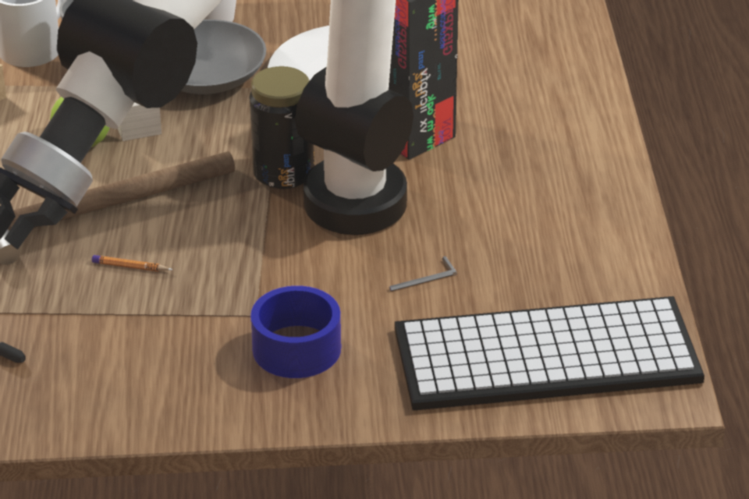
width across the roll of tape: 9 cm
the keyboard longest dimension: 30 cm
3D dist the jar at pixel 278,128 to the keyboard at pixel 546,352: 42 cm
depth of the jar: 247 cm
